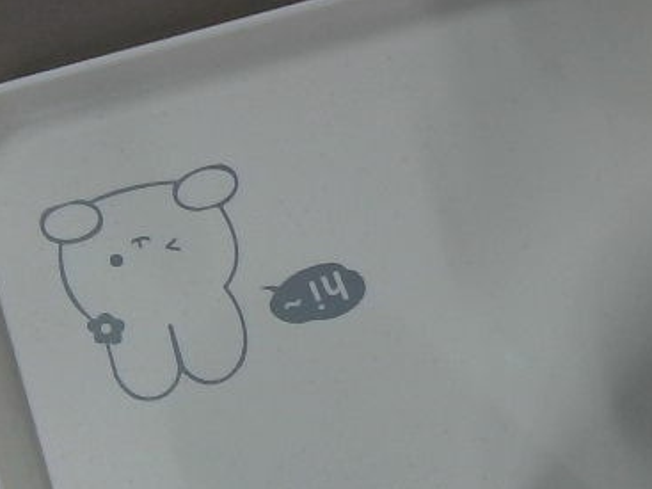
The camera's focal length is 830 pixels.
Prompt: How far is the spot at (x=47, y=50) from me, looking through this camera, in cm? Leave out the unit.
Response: 24.0

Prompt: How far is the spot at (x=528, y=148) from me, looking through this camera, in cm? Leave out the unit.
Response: 23.3

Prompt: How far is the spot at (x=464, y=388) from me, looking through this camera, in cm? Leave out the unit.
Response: 24.0

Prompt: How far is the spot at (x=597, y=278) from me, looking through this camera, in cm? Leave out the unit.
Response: 23.5

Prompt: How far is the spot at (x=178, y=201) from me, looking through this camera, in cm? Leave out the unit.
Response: 24.0

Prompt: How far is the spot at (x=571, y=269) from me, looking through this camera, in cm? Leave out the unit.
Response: 23.5

